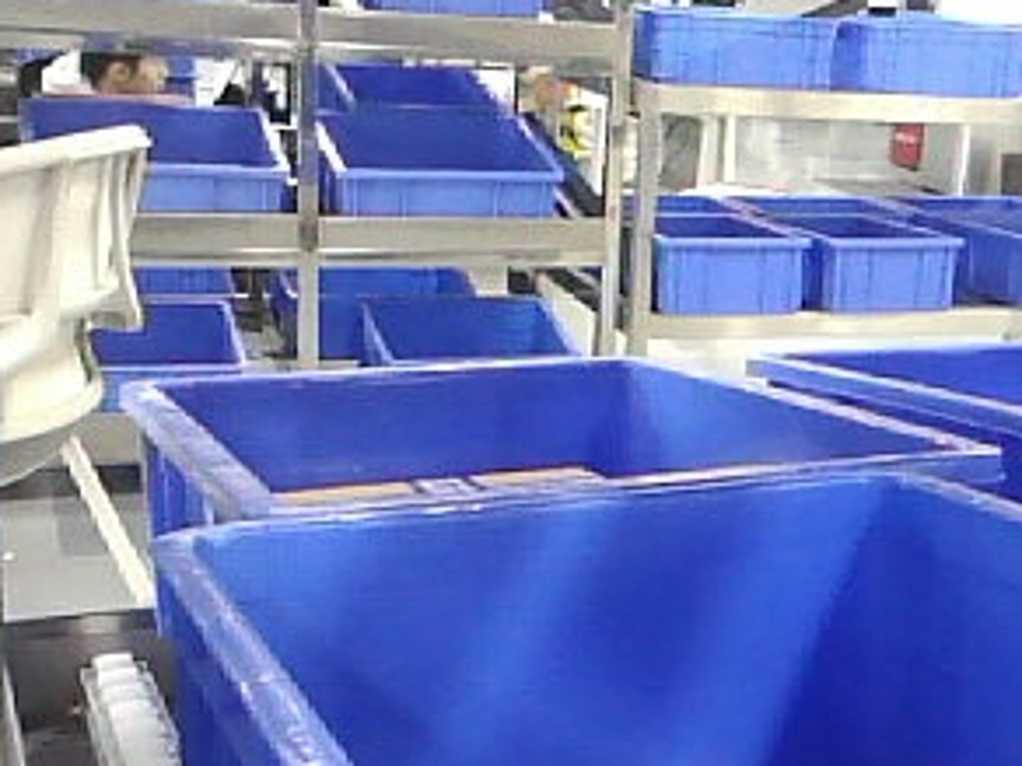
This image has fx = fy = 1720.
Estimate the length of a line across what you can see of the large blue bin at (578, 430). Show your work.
Physical span ≈ 36.4 cm
Opposite edges: (148, 458), (864, 413)
Span in the image = sqrt((864 - 148)^2 + (458 - 413)^2) = 717 px
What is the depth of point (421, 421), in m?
1.04
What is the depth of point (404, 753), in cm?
69.6
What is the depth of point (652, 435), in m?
1.07
